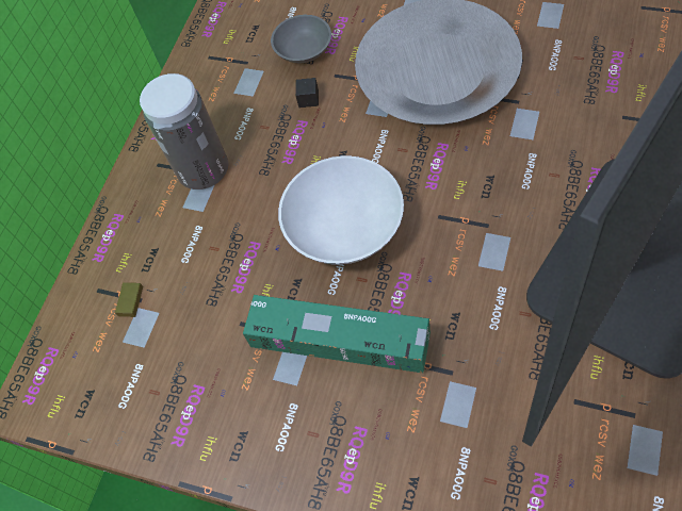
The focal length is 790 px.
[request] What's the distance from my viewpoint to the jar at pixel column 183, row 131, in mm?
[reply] 848 mm or so.
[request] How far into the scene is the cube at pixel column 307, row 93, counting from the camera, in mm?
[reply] It's roughly 966 mm from the lens.
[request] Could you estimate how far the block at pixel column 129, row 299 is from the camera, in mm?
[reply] 875 mm from the camera.
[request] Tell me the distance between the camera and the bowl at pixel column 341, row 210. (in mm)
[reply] The depth is 904 mm.
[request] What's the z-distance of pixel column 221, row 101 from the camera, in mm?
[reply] About 1011 mm.
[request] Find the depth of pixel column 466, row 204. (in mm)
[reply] Roughly 891 mm from the viewpoint.
